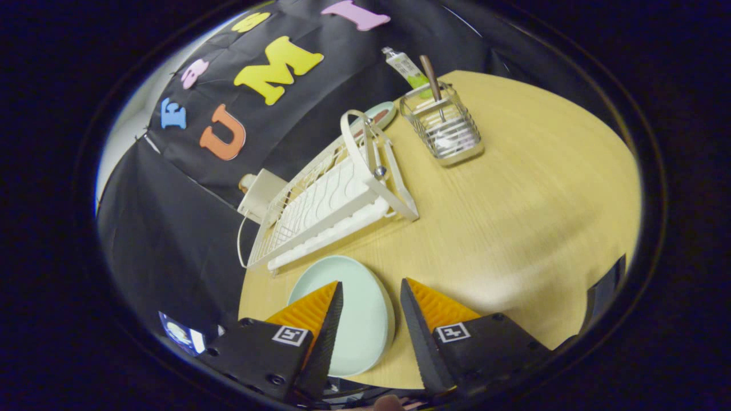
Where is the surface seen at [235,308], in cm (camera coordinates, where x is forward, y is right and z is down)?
(57.6, -67.2, 55.9)

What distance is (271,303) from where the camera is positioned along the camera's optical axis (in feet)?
1.116

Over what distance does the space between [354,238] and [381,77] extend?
71.2 cm

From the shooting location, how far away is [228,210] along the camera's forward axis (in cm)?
85.4

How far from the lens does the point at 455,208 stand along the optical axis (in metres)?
0.196

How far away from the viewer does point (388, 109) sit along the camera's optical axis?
0.489 metres

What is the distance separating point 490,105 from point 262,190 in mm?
724

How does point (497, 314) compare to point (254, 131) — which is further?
point (254, 131)

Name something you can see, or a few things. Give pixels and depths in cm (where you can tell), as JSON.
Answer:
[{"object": "wire basket", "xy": [445, 128]}, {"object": "wooden table", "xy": [514, 217], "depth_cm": 14.2}, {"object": "brown-handled spoon", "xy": [432, 80], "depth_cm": 16.3}, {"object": "beige box", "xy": [260, 194], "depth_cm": 56.3}, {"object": "white dish rack", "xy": [331, 200], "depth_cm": 38.4}, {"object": "tube", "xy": [406, 67]}]

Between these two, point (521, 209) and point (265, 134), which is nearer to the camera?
point (521, 209)

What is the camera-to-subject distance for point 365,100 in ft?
2.062

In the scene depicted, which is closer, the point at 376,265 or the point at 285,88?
the point at 376,265

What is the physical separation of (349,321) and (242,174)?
3.334ft

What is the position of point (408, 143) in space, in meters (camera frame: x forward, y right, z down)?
(0.334, 0.074, -0.149)

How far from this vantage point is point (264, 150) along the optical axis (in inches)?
29.57

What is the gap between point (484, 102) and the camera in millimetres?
256

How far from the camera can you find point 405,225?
231 millimetres

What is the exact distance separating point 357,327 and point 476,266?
0.154 meters
